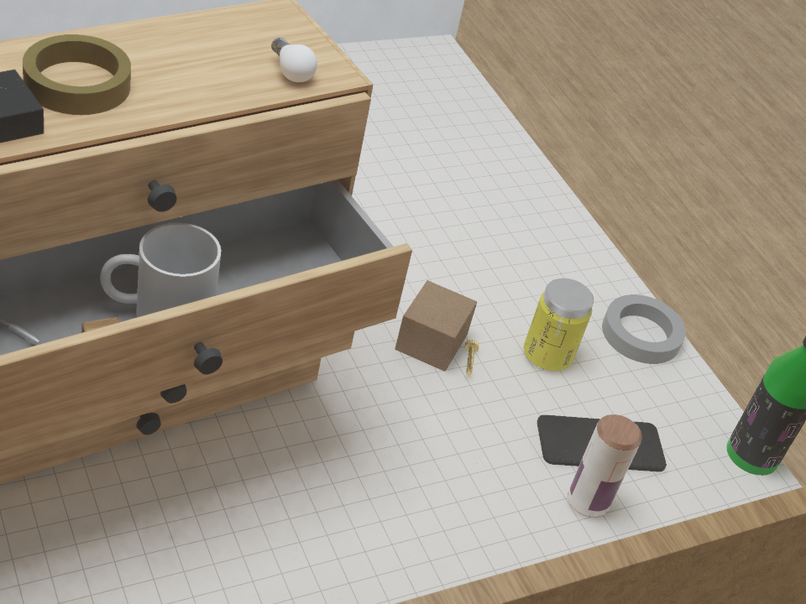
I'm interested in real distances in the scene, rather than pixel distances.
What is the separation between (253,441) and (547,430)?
370 mm

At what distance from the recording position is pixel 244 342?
1.23m

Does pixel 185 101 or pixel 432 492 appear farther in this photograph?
pixel 432 492

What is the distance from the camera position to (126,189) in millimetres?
1174

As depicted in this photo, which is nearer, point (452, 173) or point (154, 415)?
point (154, 415)

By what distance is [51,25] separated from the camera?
6.241 feet

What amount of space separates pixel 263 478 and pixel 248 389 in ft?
0.38

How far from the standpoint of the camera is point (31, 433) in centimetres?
125.1

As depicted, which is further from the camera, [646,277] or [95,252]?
[646,277]

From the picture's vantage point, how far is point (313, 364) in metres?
1.53

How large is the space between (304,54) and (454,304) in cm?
49.4

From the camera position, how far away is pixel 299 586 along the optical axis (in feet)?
4.41

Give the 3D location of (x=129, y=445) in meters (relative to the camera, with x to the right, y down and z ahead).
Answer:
(-0.317, 0.167, 1.441)

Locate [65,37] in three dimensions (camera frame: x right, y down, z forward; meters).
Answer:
(-0.325, -0.255, 1.197)

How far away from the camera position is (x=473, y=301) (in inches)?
64.28

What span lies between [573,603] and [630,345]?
908mm

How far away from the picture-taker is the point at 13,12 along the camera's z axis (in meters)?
1.86
